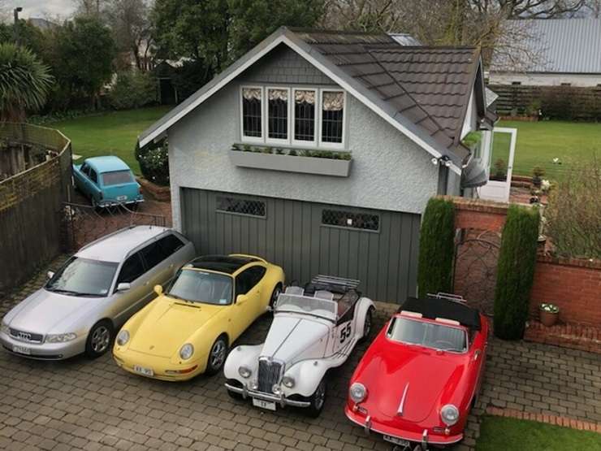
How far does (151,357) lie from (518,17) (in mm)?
49813

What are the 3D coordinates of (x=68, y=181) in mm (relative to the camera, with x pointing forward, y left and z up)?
(18016, 7156, 1354)

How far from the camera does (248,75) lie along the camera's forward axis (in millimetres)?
12898

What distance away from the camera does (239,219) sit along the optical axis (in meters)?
14.2

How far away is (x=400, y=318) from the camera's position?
976cm

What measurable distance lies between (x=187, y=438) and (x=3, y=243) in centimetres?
749

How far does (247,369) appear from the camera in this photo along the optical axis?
9.18 m

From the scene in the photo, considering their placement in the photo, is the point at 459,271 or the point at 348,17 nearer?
the point at 459,271

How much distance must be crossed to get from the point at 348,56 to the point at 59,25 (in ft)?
113

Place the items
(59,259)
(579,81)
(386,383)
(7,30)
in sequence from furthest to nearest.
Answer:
(579,81)
(7,30)
(59,259)
(386,383)

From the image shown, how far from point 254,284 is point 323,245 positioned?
2.30 m

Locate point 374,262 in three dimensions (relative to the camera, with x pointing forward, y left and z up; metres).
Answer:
(12.98, -1.63, -0.81)

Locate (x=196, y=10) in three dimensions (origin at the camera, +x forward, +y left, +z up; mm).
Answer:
(34906, 6192, 12821)

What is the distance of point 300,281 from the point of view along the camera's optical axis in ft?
45.8

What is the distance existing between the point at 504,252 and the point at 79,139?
2625 cm

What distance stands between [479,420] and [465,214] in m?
4.06

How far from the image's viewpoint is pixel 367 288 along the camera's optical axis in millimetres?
13180

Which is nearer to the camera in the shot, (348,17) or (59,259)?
(59,259)

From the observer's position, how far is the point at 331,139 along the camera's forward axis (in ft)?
41.8

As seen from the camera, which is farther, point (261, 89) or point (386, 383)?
point (261, 89)

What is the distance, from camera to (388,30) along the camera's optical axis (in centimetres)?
3441

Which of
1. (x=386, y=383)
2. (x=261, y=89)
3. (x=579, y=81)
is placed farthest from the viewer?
(x=579, y=81)

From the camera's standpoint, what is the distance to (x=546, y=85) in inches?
1666
